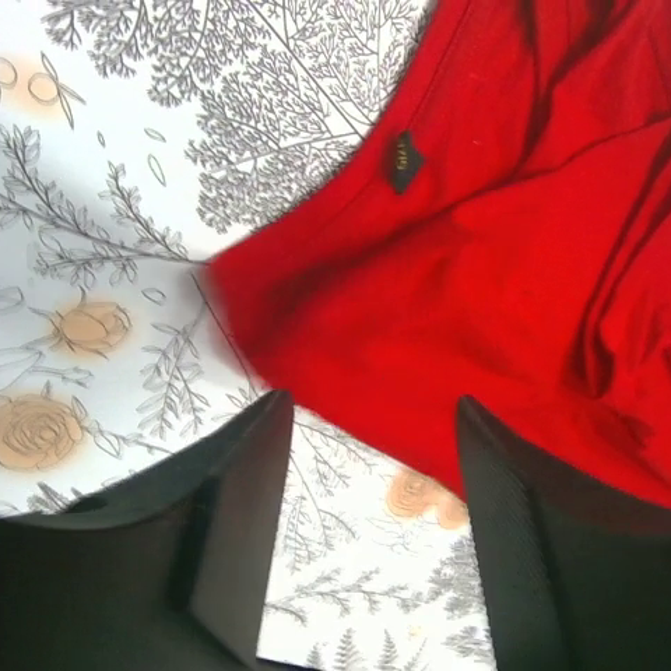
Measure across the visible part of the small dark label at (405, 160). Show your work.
Physical size ≈ 2.1 cm
Opposite edges: (402, 193), (409, 132)
Apparent size = √((409 − 402)² + (193 − 132)²) = 61 px
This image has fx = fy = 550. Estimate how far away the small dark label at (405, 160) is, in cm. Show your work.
Depth = focal length × physical size / apparent size = 550 × 2.1 / 61 = 18.9 cm
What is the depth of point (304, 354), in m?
0.200
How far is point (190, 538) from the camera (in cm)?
7.1
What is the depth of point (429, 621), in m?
0.336
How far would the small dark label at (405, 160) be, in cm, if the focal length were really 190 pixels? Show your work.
Depth = focal length × physical size / apparent size = 190 × 2.1 / 61 = 6.5 cm
